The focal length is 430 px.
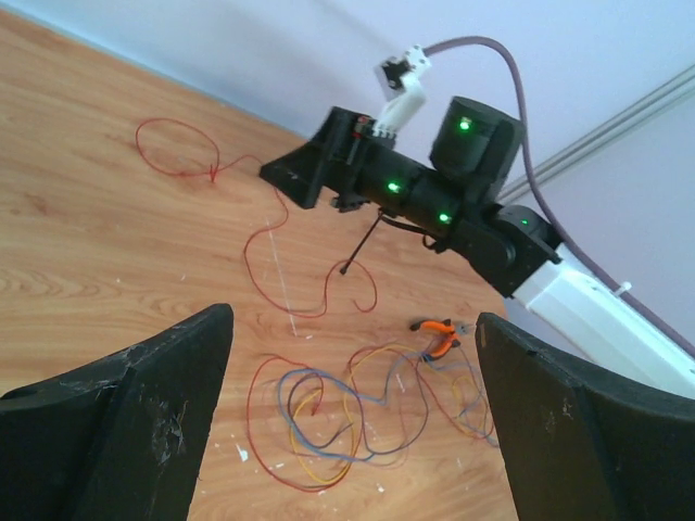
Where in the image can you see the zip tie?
[362,245]

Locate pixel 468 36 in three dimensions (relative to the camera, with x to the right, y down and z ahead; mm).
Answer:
(166, -331, 609)

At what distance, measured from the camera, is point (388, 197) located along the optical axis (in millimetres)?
410

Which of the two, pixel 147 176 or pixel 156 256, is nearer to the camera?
pixel 156 256

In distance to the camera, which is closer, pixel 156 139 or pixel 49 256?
pixel 49 256

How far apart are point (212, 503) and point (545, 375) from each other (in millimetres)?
374

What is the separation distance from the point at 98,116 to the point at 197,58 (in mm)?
172

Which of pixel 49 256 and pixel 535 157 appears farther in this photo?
pixel 535 157

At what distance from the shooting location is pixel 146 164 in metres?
0.49

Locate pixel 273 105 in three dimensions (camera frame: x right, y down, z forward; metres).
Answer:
(-0.128, -0.251, 0.668)

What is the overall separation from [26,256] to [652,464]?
17.71 inches

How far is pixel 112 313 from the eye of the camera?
39.0 cm

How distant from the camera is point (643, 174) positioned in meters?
0.81

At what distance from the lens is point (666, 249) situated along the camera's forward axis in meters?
0.77

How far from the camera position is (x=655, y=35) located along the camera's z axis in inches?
27.02

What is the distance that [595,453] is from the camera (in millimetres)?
74

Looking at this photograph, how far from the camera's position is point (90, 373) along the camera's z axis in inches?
3.38

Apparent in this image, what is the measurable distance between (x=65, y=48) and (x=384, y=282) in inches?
20.08
